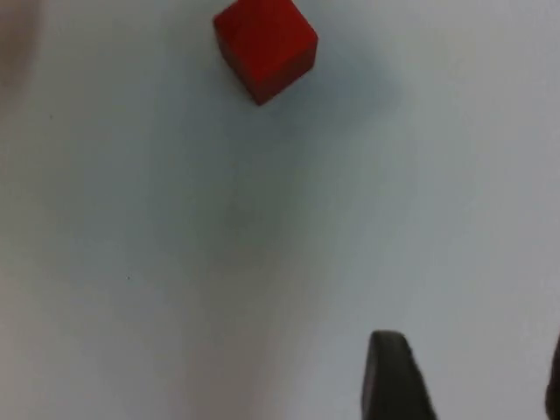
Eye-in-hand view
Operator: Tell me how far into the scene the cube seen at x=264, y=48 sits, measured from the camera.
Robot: 34.4 centimetres.
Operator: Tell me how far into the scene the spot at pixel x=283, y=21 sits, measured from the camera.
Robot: 34.5 centimetres.
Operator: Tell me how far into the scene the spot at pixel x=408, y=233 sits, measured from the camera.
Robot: 38.0 centimetres.
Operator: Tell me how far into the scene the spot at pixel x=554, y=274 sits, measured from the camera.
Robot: 37.5 centimetres.
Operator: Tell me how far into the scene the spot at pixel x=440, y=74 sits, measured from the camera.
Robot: 39.3 centimetres.
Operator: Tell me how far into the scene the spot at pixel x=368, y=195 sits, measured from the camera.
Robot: 38.3 centimetres.
